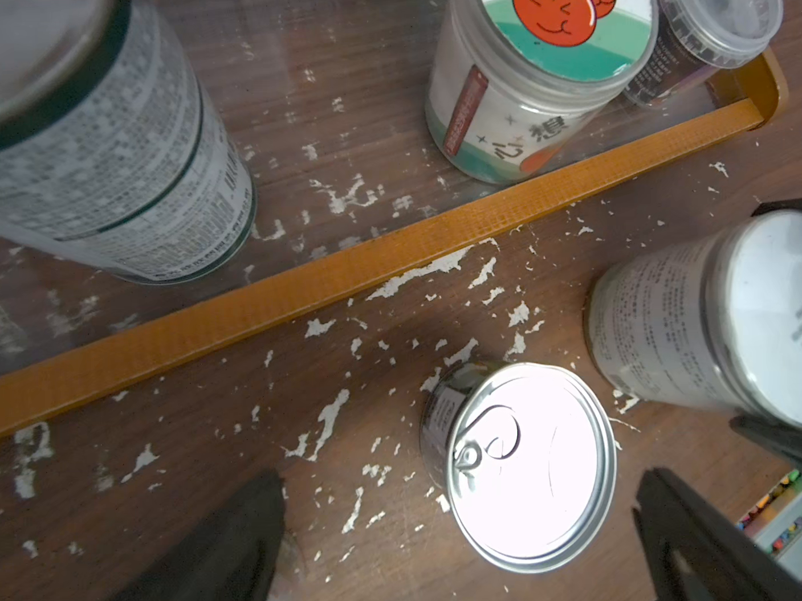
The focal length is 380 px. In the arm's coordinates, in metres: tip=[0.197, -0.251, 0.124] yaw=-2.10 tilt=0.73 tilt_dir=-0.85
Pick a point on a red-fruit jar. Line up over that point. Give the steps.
Red-fruit jar: at (561, 12)
Spot straight below the gripper: (398, 420)
Error right in the image ≈ 0.042 m
Error up in the image ≈ 0.148 m
Image right, in the arm's axes = (cos(yaw), sin(yaw)) = (cos(-2.10), sin(-2.10)) = (-0.505, -0.863)
Image up, in the arm's axes = (-sin(yaw), cos(yaw)) = (0.863, -0.505)
Move = error right × image right + error up × image up = 0.042 × (-0.505, -0.863) + 0.148 × (0.863, -0.505) = (0.107, -0.111) m
Goal = tip + move = (0.197, -0.251) + (0.107, -0.111) = (0.304, -0.362) m
Length of the move = √(0.107² + (-0.111)²) = 0.154 m
Lined up to begin with (within 0.02 m)? 0.154 ≥ 0.02, so no
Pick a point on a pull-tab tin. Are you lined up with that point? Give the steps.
Pull-tab tin: at (521, 467)
Spot straight below the gripper: (398, 420)
Error right in the image ≈ 0.042 m
Error up in the image ≈ -0.011 m
Image right, in the arm's axes = (cos(yaw), sin(yaw)) = (cos(-2.10), sin(-2.10)) = (-0.505, -0.863)
Image up, in the arm's axes = (-sin(yaw), cos(yaw)) = (0.863, -0.505)
Move = error right × image right + error up × image up = 0.042 × (-0.505, -0.863) + (-0.011) × (0.863, -0.505) = (-0.031, -0.031) m
Goal = tip + move = (0.197, -0.251) + (-0.031, -0.031) = (0.166, -0.282) m
Length of the move = √((-0.031)² + (-0.031)²) = 0.044 m
Lined up (within 0.02 m)? 0.044 ≥ 0.02, so no
